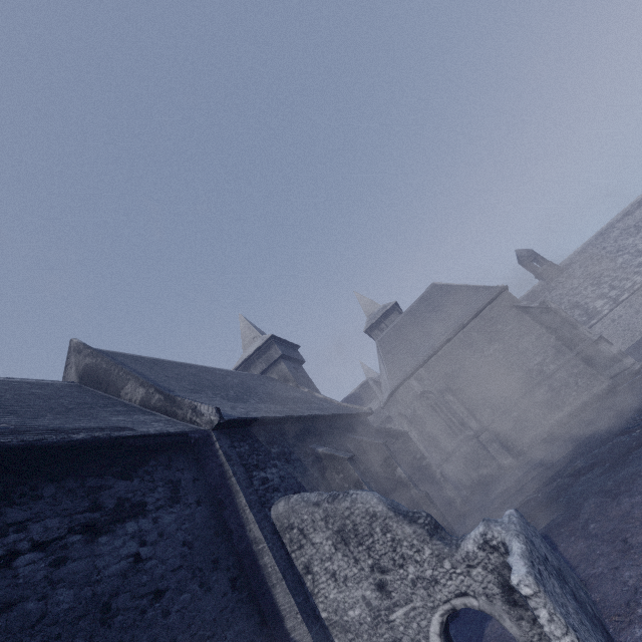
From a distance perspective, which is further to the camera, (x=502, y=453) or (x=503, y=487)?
(x=502, y=453)

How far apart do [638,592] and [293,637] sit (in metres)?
5.98

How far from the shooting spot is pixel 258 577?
672 centimetres

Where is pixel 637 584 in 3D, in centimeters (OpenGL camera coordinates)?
(525, -436, -532)

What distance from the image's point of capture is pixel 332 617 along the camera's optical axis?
21.1ft

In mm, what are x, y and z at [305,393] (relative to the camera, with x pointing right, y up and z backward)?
(-985, -4609, -20344)

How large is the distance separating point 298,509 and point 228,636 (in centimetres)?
234

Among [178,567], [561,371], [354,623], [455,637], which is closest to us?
[178,567]

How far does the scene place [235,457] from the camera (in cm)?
805

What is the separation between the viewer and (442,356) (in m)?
21.6

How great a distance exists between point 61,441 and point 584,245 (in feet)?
145

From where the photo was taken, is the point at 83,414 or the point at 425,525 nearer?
the point at 425,525

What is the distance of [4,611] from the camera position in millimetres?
3898

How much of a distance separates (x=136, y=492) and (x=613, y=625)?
27.3 ft

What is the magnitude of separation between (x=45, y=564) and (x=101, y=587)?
2.82ft

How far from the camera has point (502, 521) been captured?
593cm

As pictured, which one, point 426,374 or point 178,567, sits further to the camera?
point 426,374

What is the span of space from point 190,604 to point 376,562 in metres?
3.41

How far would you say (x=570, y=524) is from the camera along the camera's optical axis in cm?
848

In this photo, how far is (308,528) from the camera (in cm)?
701

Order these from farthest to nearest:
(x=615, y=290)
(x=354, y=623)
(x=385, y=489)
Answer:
(x=615, y=290) > (x=385, y=489) > (x=354, y=623)

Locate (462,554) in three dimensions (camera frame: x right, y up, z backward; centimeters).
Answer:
(250, -410, -565)

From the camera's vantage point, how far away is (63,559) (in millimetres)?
4668
